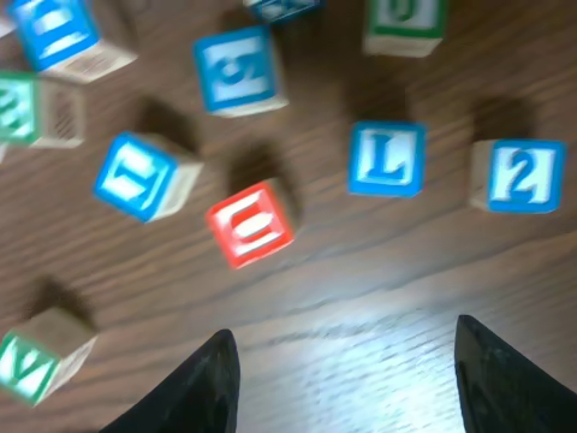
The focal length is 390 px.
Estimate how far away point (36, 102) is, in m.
0.17
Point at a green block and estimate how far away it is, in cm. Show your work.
Position in the image: (4, 90)
Opposite edges: (4, 71), (4, 141)
Apparent span = 141 - 71 = 70 px
Physical span: about 3.0 cm
Distance = focal length * physical span / apparent span = 390 * 3.0 / 70 = 16.7 cm
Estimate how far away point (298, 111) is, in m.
0.19
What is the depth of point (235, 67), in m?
0.16
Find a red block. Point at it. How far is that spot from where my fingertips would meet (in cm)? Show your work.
Where the fingertips would meet: pixel (334, 358), depth: about 9.5 cm
Red block: pixel (249, 220), depth: about 17.2 cm
Forward = object depth - fingertip depth = 17.2 - 9.5 = 7.7 cm
Right of the fingertips: about -3.8 cm
Down from the fingertips: about -3.2 cm
Distance = sqrt(forward^2 + right^2 + down^2) = sqrt(7.7^2 + (-3.8)^2 + (-3.2)^2) = 9.2 cm
